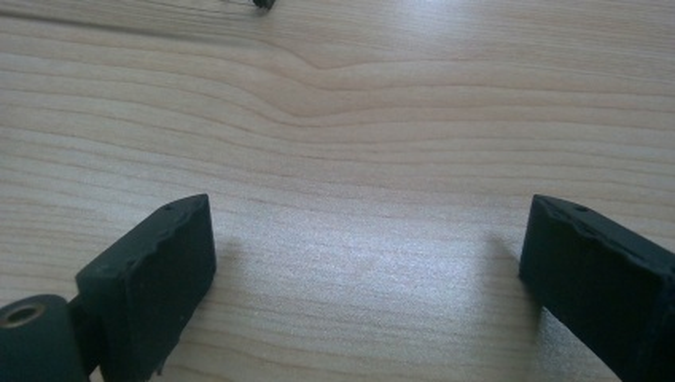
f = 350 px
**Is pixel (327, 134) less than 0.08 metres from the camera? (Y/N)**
N.

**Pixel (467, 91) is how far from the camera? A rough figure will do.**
The camera is separated from pixel (467, 91) by 0.13 metres.

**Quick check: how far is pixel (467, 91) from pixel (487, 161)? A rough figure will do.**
Measured point to point, pixel (467, 91) and pixel (487, 161) are 0.03 metres apart.

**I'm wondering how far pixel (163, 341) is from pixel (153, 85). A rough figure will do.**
The segment joining pixel (153, 85) and pixel (163, 341) has a length of 0.11 metres.

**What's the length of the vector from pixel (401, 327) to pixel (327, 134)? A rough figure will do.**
From pixel (401, 327) to pixel (327, 134) it is 0.07 metres.

